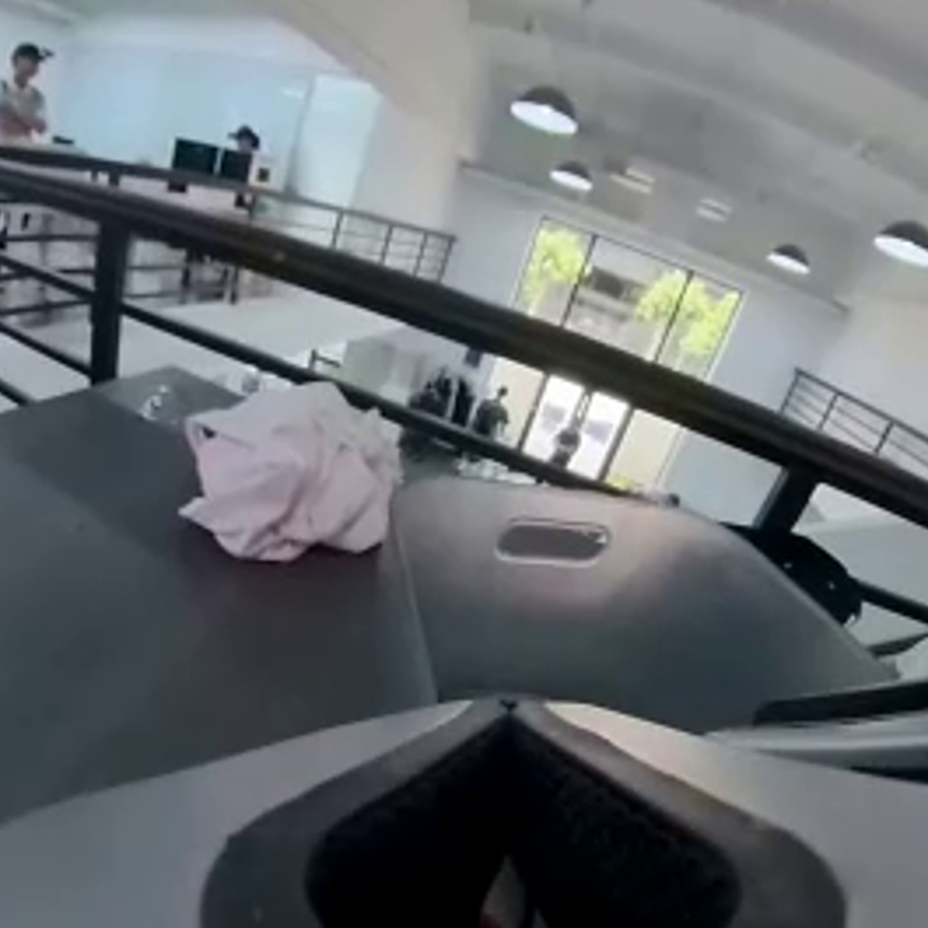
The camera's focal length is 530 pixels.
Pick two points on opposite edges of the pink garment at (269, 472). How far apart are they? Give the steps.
Actual size ≈ 24.4 cm
Edge pixels: (197, 472), (400, 472)
Apparent size = 400 - 197 = 203 px
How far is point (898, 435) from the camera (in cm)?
498.9
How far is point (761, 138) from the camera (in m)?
5.072
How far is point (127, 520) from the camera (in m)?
0.492
